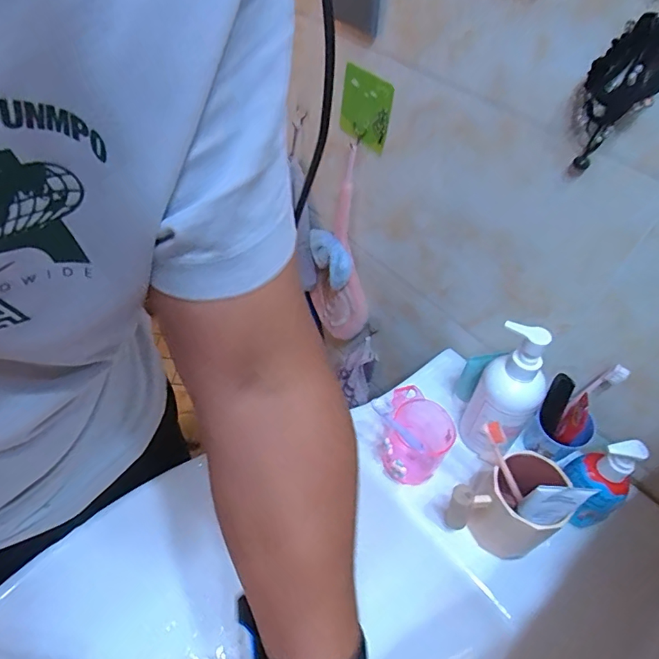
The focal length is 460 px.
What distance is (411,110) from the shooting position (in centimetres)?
56.6

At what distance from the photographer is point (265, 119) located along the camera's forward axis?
0.21 meters

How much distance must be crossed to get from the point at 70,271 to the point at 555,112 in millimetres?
444

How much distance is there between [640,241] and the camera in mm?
452

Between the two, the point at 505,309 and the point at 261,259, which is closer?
the point at 261,259

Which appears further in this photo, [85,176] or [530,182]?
[530,182]

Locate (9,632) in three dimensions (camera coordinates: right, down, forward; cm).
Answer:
(-32.1, 30.4, 46.3)

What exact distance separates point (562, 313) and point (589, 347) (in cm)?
4.8

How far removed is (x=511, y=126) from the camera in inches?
19.04

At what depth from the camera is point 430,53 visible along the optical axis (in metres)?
0.52

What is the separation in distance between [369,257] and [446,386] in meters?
0.25

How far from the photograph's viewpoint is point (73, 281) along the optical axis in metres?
0.23

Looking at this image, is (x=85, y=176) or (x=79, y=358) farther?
(x=79, y=358)

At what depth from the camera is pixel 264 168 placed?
0.21 m

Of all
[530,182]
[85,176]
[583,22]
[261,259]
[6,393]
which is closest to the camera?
[85,176]

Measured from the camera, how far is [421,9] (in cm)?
50.2

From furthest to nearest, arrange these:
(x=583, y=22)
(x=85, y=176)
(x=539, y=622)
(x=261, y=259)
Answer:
1. (x=539, y=622)
2. (x=583, y=22)
3. (x=261, y=259)
4. (x=85, y=176)

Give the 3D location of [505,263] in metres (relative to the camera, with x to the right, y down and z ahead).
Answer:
(0.214, -0.081, 0.561)

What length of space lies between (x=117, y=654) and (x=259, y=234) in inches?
21.13

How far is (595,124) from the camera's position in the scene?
1.357 ft

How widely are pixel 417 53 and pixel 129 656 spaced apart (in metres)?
0.76

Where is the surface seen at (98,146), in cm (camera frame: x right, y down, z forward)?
(-9.6, -7.6, 18.8)

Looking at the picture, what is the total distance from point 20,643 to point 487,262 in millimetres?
663
